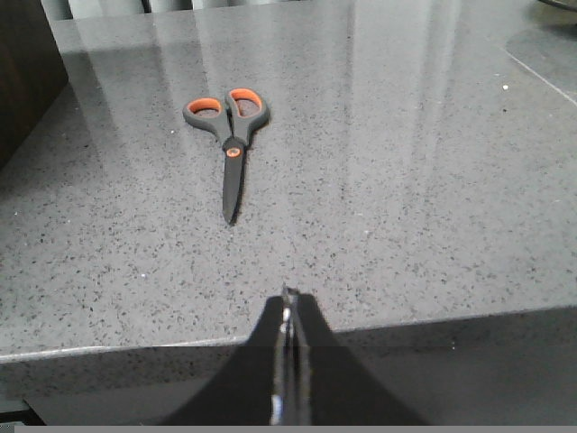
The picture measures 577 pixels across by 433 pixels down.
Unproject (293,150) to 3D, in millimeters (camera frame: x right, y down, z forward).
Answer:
(1, -48, 375)

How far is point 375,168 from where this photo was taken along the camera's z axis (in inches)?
13.66

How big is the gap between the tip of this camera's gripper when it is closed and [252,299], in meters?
0.14

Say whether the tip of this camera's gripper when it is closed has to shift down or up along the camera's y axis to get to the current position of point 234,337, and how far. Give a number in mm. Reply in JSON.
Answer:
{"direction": "down", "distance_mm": 37}

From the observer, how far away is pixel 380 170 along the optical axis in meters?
0.34

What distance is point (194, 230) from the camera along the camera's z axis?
0.30 metres

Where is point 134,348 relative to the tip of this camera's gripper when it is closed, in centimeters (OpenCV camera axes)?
(-8.2, 4.1, 11.2)

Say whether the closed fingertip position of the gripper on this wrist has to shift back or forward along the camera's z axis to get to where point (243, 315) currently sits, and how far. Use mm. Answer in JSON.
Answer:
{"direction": "forward", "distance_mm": 126}

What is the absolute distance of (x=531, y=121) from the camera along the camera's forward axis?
1.288 ft

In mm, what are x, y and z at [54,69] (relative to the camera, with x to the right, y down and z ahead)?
(-256, -148, 480)

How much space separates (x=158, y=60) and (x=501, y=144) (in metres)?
0.41

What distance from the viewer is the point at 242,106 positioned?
44.2 cm

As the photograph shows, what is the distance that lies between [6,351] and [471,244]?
270 millimetres

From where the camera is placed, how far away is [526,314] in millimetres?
239

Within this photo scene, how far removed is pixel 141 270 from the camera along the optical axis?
273mm

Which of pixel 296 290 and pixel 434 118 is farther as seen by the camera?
pixel 434 118

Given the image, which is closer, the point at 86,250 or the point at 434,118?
the point at 86,250

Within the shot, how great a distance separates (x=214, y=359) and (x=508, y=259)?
180 mm

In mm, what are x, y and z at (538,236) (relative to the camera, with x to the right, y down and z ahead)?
(155, 19, 279)

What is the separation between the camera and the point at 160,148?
0.39 m

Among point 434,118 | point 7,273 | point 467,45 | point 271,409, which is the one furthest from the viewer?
point 467,45

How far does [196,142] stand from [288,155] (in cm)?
8.6

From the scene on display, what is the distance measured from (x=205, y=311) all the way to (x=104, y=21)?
0.63 metres

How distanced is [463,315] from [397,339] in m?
0.04

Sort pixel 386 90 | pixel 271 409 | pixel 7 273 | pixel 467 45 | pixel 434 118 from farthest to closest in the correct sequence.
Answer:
pixel 467 45 > pixel 386 90 > pixel 434 118 > pixel 7 273 > pixel 271 409

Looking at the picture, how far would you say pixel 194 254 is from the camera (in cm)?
28.1
